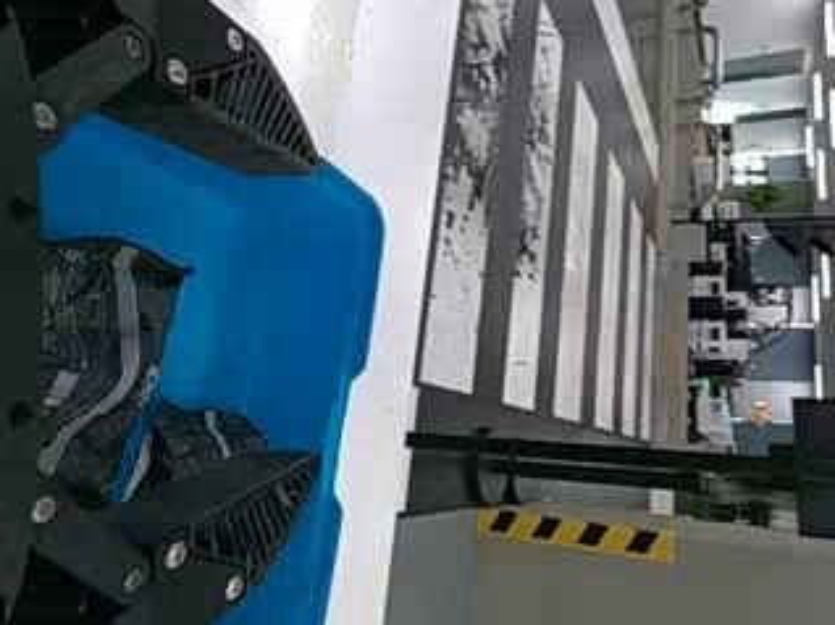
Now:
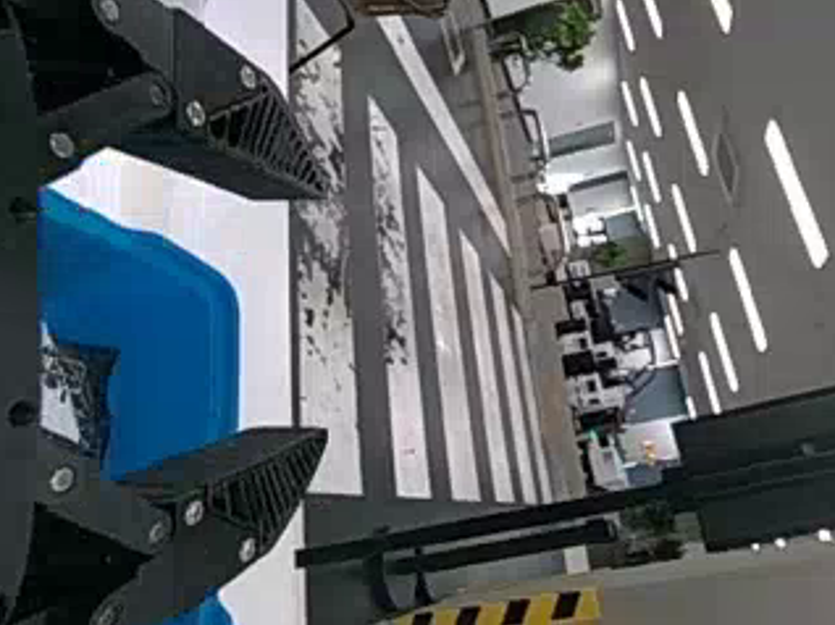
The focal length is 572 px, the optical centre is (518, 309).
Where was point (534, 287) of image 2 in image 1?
[675, 221]
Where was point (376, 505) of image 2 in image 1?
[482, 406]
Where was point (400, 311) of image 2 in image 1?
[535, 226]
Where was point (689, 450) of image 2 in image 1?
[806, 429]
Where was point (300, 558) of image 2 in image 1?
[410, 438]
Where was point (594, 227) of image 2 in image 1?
[755, 166]
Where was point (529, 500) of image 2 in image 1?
[626, 430]
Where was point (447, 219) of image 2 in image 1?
[599, 138]
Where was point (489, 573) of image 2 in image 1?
[575, 491]
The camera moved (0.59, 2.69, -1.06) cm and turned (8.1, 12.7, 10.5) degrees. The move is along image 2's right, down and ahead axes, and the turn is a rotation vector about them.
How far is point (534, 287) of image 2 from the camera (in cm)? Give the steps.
Same point in image 1: (675, 221)
Lens distortion: small
Without the rotation = (675, 221) rotated by (-8.1, -12.7, -10.5) degrees = (533, 289)
Shift in y = 289 - 287 = 2 px, too small to triangulate
Estimated depth ≈ 745.6 cm
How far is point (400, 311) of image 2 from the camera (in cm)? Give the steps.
Same point in image 1: (535, 226)
Lens distortion: small
Without the rotation = (535, 226) rotated by (-8.1, -12.7, -10.5) degrees = (400, 316)
Shift in y = 316 - 311 = 5 px, too small to triangulate
Estimated depth ≈ 301.2 cm
